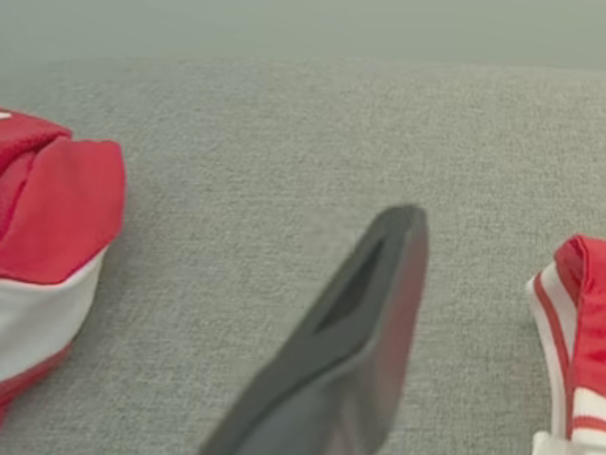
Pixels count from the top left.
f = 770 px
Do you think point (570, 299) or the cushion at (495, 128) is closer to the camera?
point (570, 299)

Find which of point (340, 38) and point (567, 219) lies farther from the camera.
point (340, 38)

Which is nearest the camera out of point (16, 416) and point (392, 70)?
point (16, 416)

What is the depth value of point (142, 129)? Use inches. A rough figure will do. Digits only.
16

